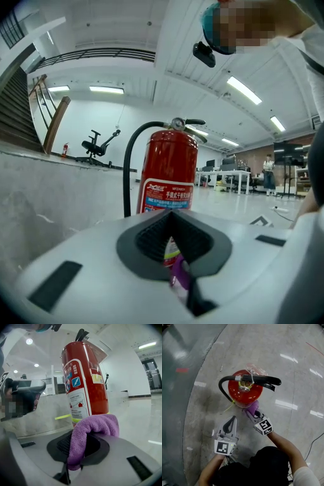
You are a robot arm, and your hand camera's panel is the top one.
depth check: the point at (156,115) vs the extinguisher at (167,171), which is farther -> the point at (156,115)
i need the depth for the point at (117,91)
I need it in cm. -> 236.8 cm
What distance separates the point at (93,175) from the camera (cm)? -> 38.5 cm
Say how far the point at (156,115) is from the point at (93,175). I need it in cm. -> 308.8 cm
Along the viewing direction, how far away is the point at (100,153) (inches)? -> 86.7 in
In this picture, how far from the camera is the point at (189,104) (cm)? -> 295.0 cm
